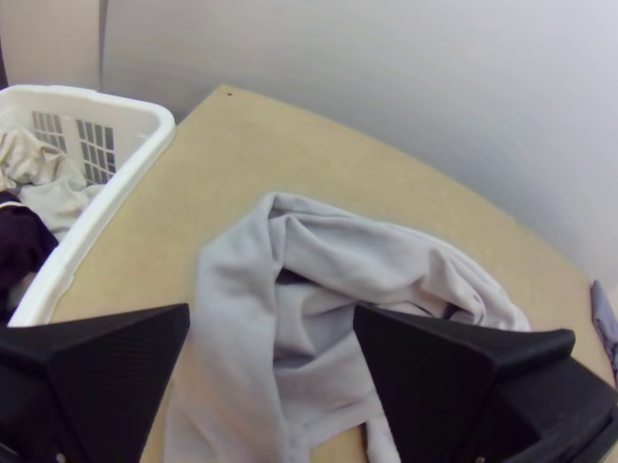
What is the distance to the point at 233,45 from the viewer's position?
46.2 cm

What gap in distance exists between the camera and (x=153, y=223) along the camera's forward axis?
0.223m

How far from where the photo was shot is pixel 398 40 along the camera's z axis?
414 mm

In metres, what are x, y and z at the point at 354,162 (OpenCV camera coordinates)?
(0.060, -0.089, 0.374)

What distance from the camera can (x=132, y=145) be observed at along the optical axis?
324mm

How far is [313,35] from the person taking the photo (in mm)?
435

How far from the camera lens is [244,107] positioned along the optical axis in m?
0.374

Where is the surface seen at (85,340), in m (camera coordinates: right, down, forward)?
(-0.045, 0.023, 0.045)

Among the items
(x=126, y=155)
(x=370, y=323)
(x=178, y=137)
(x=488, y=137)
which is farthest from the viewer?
(x=488, y=137)

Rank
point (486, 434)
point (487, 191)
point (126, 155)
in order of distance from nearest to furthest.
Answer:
point (486, 434)
point (126, 155)
point (487, 191)

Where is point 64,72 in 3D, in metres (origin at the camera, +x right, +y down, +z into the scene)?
(-0.651, -0.455, 0.516)

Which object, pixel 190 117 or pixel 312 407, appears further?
pixel 190 117

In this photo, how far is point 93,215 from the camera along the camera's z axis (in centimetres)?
19.2

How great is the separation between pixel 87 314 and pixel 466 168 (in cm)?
66.8

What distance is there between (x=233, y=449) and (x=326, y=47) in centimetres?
55.3

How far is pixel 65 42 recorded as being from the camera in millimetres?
448

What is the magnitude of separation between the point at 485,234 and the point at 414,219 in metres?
0.153

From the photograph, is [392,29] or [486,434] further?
[392,29]

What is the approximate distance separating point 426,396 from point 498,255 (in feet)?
1.330

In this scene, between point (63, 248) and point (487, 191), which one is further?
point (487, 191)

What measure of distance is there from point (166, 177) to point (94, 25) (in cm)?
57.8

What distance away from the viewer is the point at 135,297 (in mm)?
181

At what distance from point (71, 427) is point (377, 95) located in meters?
0.575
